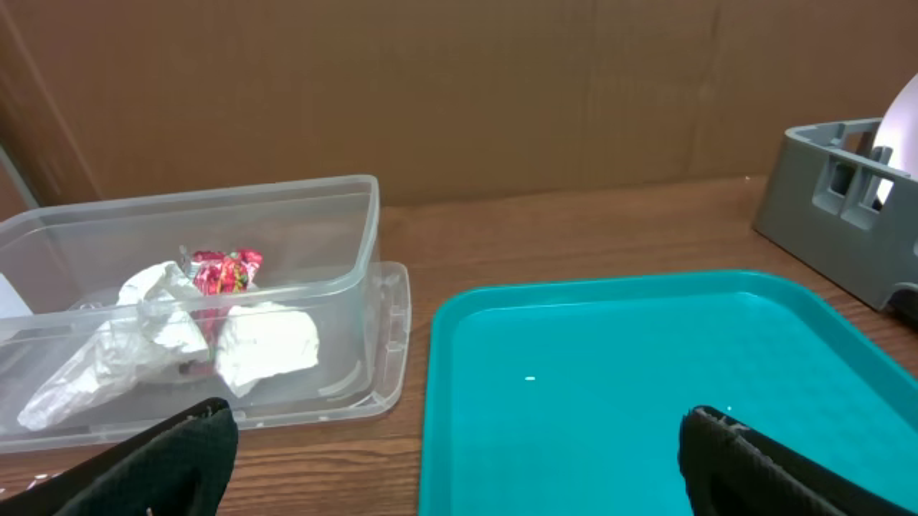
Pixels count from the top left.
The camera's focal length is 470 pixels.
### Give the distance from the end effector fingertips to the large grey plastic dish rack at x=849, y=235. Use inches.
17.1

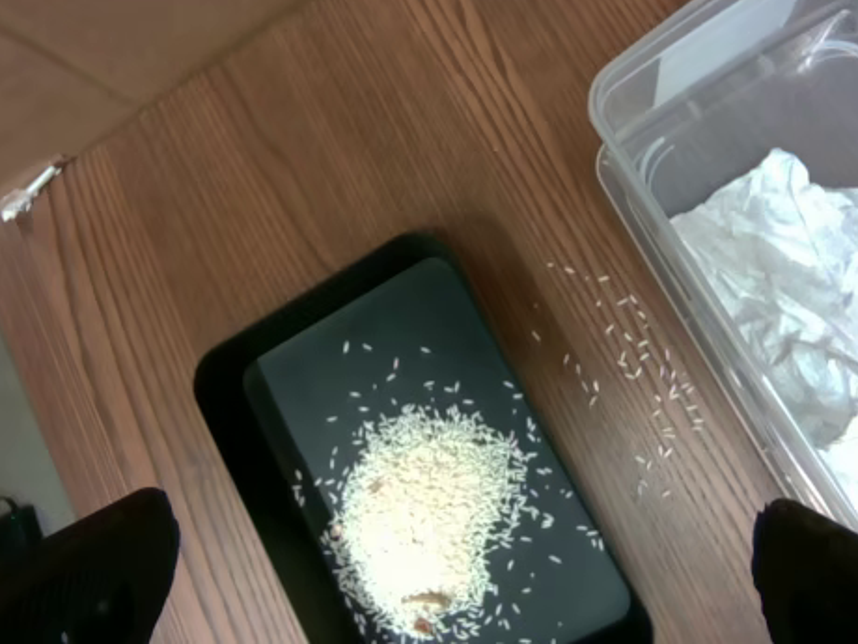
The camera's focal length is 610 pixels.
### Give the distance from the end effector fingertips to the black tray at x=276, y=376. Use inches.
13.4

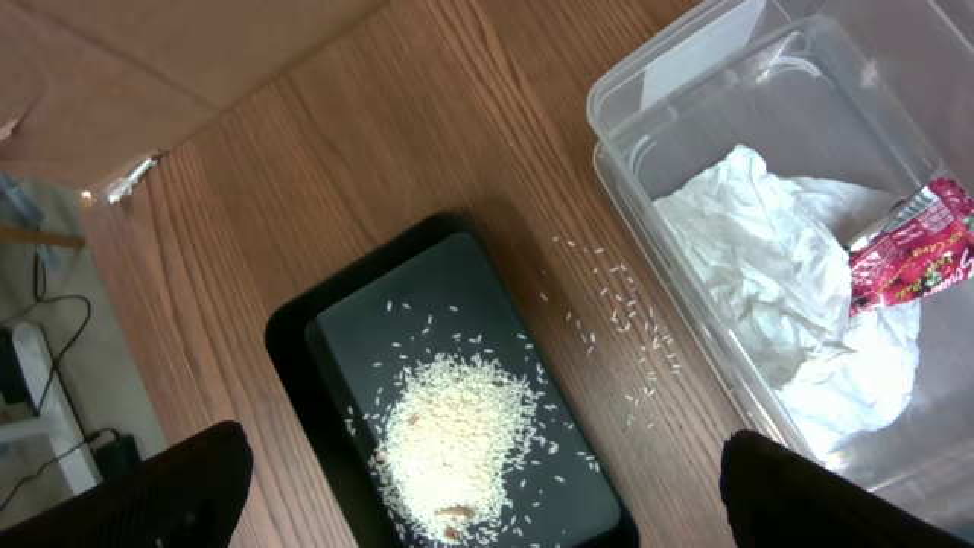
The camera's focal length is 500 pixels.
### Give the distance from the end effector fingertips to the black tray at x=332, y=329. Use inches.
13.4

